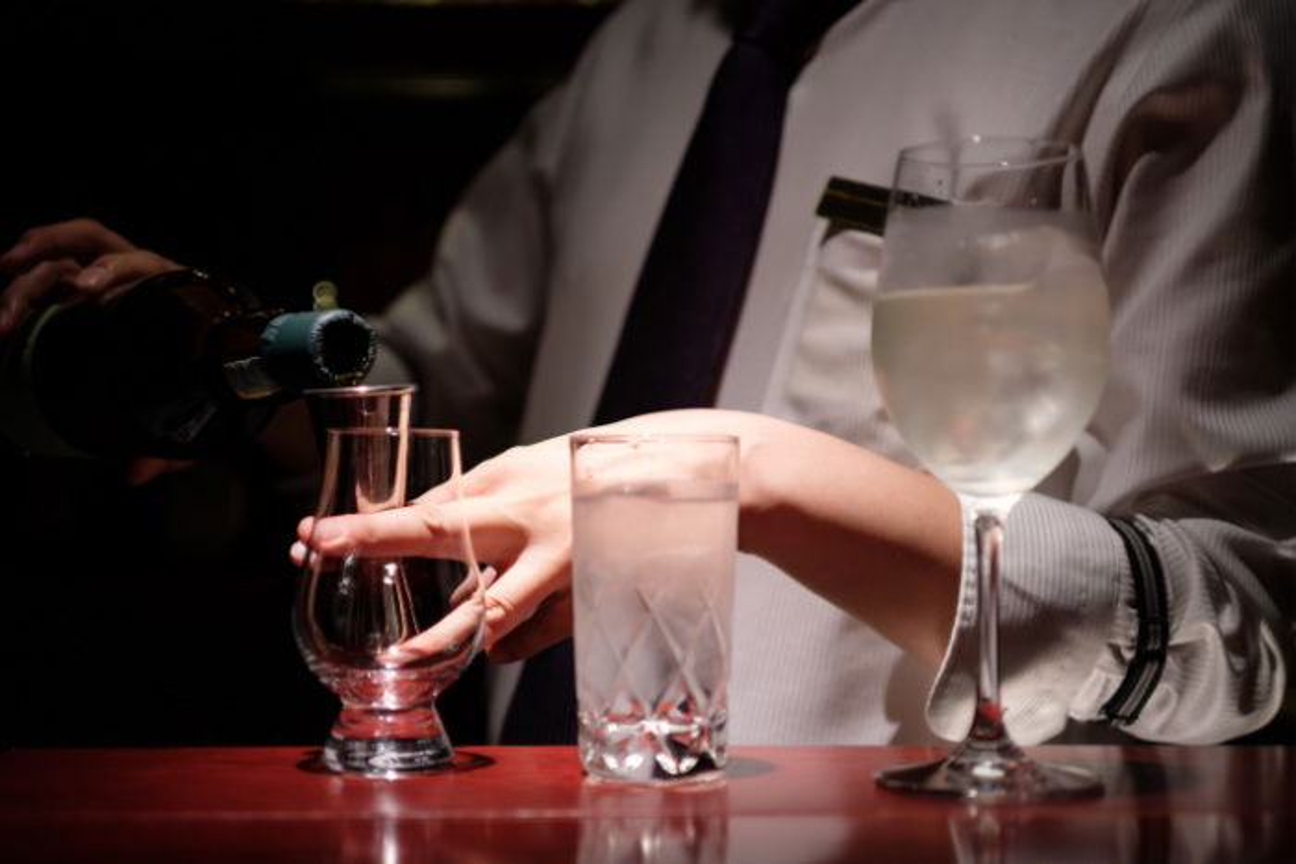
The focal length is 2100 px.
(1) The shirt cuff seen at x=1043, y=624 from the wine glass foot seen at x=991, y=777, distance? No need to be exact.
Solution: 8 in
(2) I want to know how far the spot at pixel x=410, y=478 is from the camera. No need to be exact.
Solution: 27 in
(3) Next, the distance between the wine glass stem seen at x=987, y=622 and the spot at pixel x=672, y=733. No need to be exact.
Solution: 4 in
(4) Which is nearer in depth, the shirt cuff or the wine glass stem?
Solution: the wine glass stem
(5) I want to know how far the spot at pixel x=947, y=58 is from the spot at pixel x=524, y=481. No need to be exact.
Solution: 17 in
